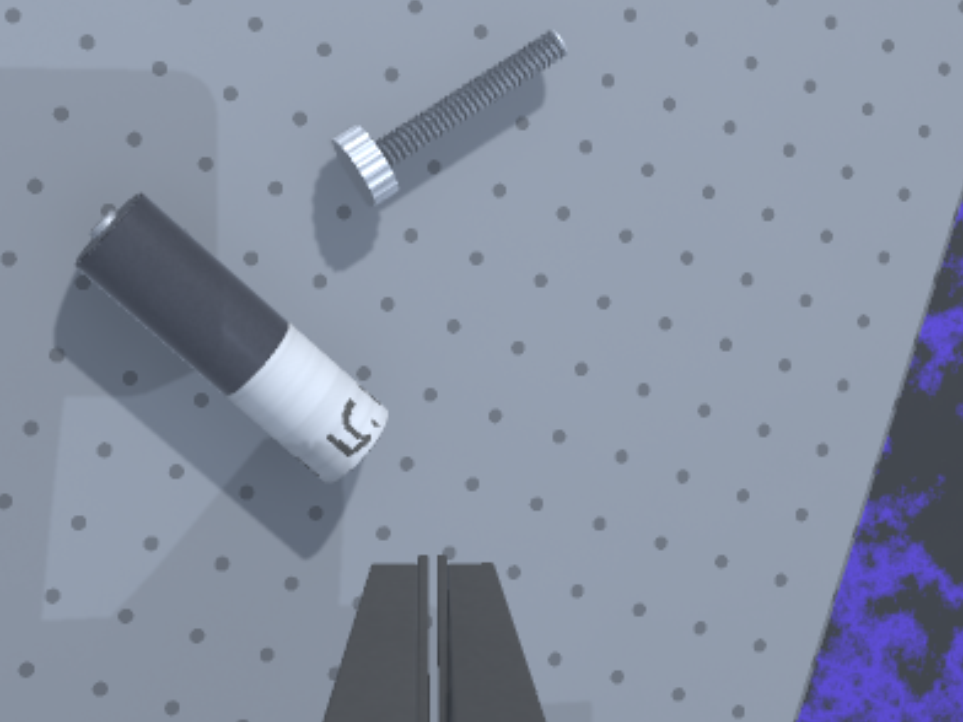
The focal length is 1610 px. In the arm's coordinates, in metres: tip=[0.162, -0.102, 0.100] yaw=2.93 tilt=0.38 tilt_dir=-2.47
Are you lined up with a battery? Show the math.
Battery: pixel (232, 337)
Spot straight below the gripper: (255, 399)
Gap right in the picture ≈ -0.003 m
Gap up in the picture ≈ 0.010 m
Picture right, in the arm's axes = (cos(yaw), sin(yaw)) = (cos(2.93), sin(2.93)) = (-0.978, 0.210)
Picture up, in the arm's axes = (-sin(yaw), cos(yaw)) = (-0.210, -0.978)
Move = gap right × picture right + gap up × picture up = -0.003 × (-0.978, 0.210) + 0.010 × (-0.210, -0.978) = (0.001, -0.010) m
Goal = tip + move = (0.162, -0.102) + (0.001, -0.010) = (0.163, -0.112) m
Length of the move = √(0.001² + (-0.010)²) = 0.010 m
Lined up (within 0.02 m)? 0.010 < 0.02, so yes
